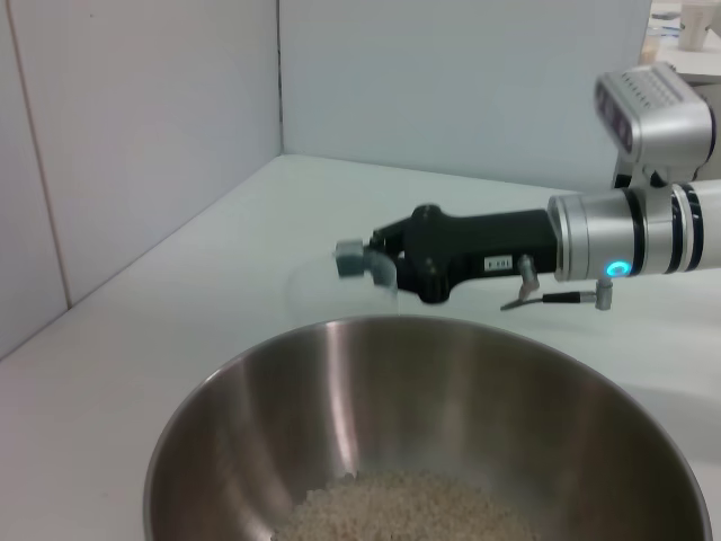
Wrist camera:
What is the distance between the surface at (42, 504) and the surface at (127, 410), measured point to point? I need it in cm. roughly 8.0 cm
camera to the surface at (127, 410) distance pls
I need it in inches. roughly 17.3 in
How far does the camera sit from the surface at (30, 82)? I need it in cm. roughly 45.5 cm
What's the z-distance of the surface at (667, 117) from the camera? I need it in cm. roughly 35.4 cm
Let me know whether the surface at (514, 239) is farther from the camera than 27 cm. yes
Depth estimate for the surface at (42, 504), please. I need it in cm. roughly 37.4 cm
